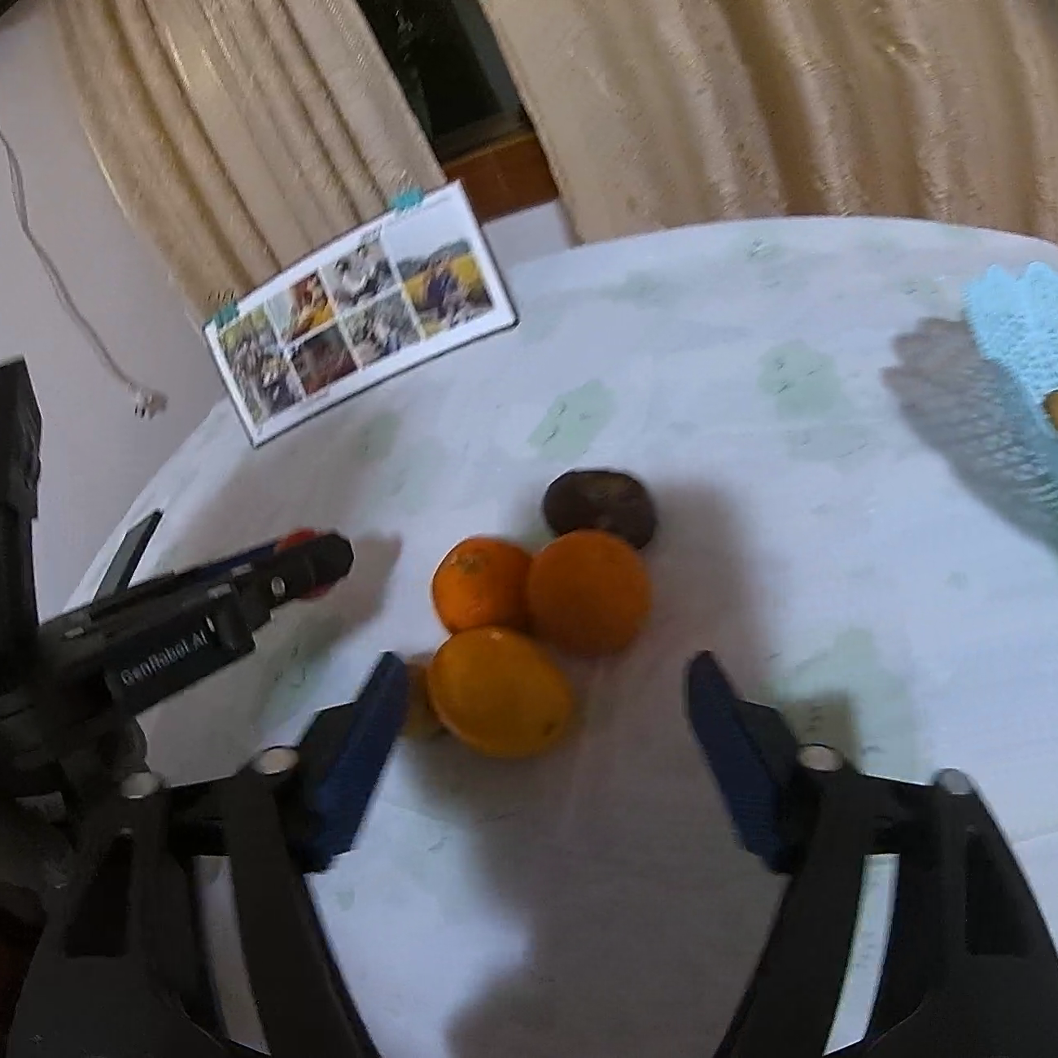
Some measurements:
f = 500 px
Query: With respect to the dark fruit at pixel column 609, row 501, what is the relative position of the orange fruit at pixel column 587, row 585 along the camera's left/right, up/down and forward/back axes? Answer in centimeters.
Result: 1.0 centimetres left, then 2.6 centimetres down, then 2.9 centimetres back
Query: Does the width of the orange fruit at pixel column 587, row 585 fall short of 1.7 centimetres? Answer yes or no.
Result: no
